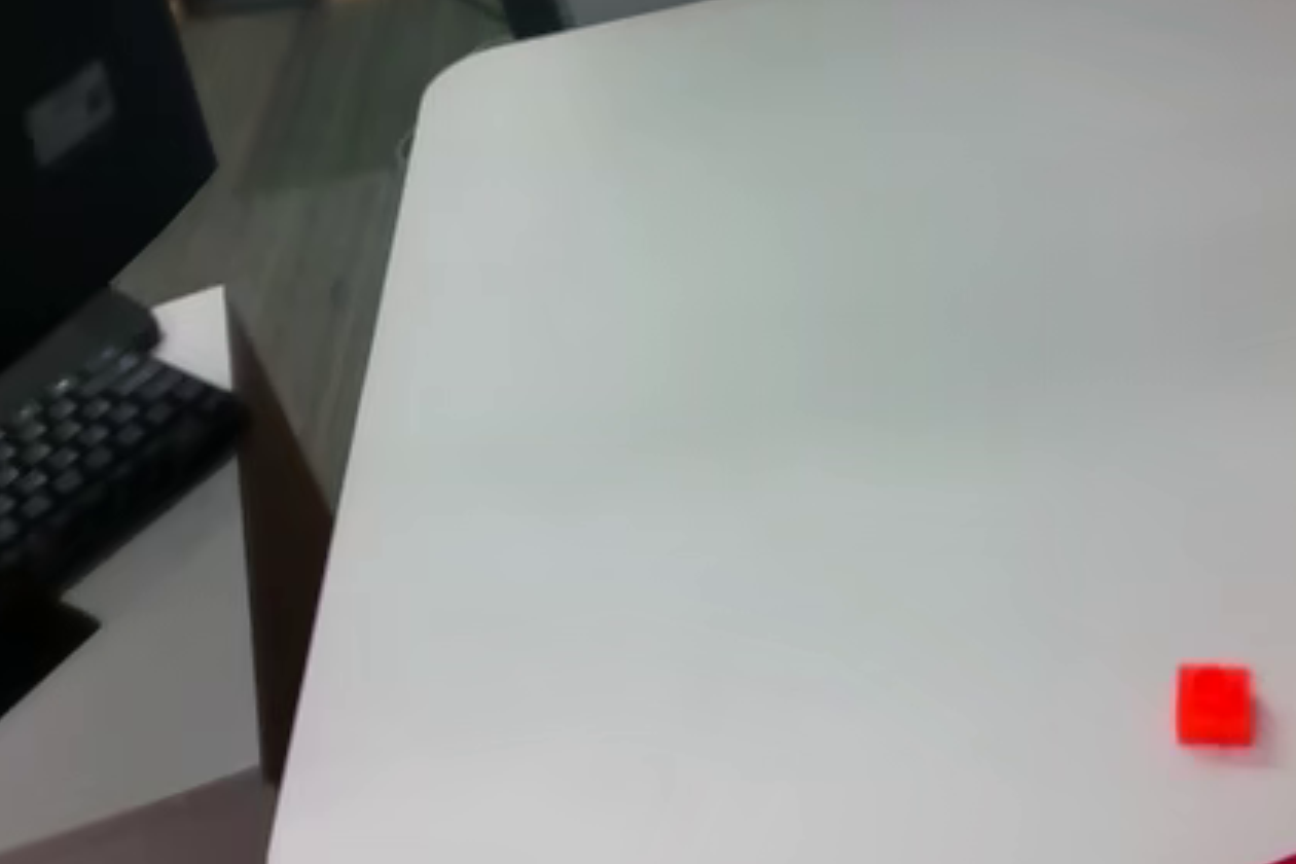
1. Which is closest to the camera between the small red cube at (1214, 692) and the black keyboard?
The small red cube is closer.
2. For a two-finger grasp, how wide is the small red cube at (1214, 692)?
Approximately 0.6 in.
